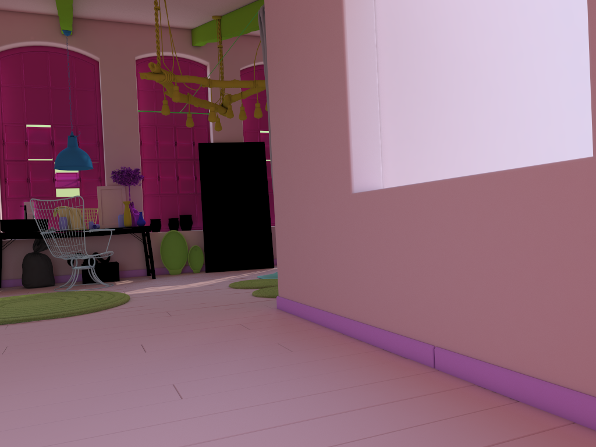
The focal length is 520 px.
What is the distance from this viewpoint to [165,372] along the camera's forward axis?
107 inches

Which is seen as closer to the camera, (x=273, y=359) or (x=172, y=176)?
(x=273, y=359)

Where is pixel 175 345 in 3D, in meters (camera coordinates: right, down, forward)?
(-0.79, 0.75, 3.33)

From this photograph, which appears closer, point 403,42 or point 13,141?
point 403,42

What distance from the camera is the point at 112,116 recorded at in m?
8.29

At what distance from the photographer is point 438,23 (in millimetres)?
3633

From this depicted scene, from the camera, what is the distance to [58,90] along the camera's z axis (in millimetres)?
8186

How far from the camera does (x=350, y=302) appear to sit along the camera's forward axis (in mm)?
3357

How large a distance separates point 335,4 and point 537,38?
5.72ft

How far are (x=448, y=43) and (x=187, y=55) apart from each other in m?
6.16

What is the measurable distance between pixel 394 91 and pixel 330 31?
0.59 metres

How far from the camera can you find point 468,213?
230 centimetres

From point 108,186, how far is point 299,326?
556 centimetres

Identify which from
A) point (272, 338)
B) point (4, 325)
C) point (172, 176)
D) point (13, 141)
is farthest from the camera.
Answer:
point (172, 176)

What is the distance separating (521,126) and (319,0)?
5.85 feet

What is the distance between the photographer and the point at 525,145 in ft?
12.9

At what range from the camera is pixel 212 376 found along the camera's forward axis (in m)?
2.60

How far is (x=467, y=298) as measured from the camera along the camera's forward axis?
233 centimetres

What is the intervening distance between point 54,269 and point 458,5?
22.5ft

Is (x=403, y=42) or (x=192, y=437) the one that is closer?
(x=192, y=437)

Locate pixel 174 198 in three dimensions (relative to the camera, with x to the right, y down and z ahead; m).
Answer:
(-2.13, -0.54, 8.88)

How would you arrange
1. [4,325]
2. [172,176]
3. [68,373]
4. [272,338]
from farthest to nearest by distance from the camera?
[172,176]
[4,325]
[272,338]
[68,373]

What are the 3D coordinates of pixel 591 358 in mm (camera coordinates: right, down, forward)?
(1008, 445, 1776)
